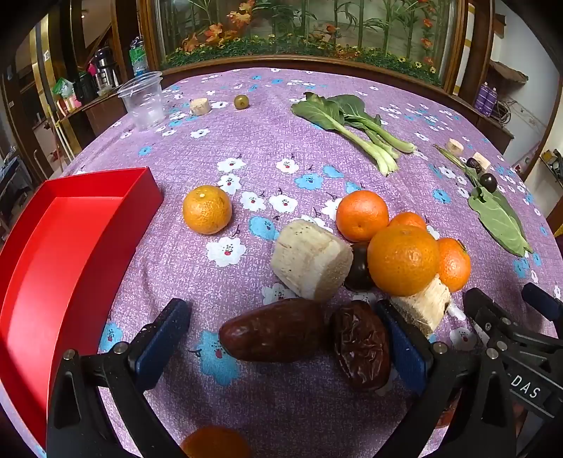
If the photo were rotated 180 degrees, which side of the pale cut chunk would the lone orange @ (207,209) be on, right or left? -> right
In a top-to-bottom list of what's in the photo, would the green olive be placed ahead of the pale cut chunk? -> yes
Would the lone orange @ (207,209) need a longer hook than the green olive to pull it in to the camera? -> no
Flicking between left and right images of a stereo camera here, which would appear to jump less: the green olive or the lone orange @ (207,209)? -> the green olive
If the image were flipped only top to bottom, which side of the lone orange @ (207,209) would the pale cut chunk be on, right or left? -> right
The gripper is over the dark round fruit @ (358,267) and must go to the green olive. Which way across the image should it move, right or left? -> left
